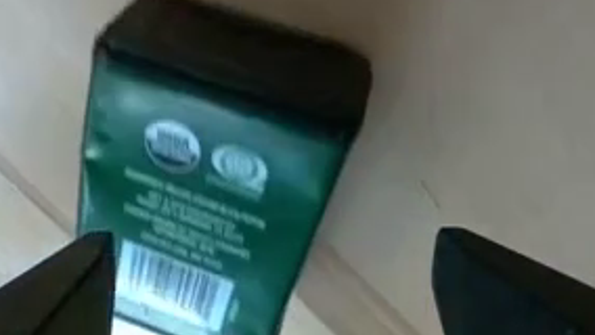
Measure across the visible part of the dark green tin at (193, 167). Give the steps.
Real size ≈ 5.5 cm
Edge pixels: (85, 127), (322, 216)
Apparent size = sqrt((322 - 85)^2 + (216 - 127)^2) = 253 px
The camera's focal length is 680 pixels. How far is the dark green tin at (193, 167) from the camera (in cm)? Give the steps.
Distance = focal length * real size / apparent size = 680 * 5.5 / 253 = 14.8 cm
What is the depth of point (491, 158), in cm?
16.0
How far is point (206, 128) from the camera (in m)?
0.142
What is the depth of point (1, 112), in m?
0.198
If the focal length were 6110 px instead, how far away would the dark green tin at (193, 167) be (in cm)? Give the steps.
Distance = focal length * real size / apparent size = 6110 * 5.5 / 253 = 132.8 cm
